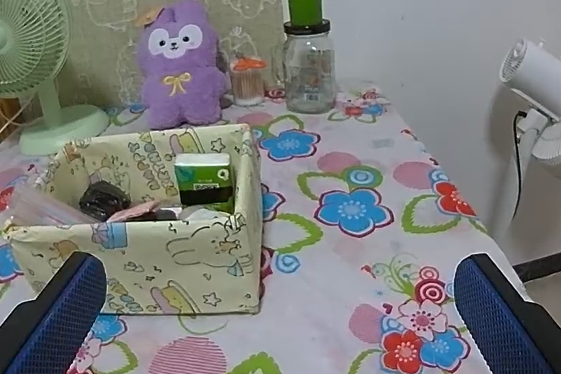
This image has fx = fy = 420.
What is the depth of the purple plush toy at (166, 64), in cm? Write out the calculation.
Real size: about 12.7 cm
Opposite edges: (140, 68), (216, 59)
Size in the image = sqrt((216 - 140)^2 + (68 - 59)^2) = 77 px
Distance = focal length * real size / size in the image = 420 * 12.7 / 77 = 69.3 cm
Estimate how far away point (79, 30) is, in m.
0.719
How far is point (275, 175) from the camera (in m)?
0.510
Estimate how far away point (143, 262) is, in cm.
28.6
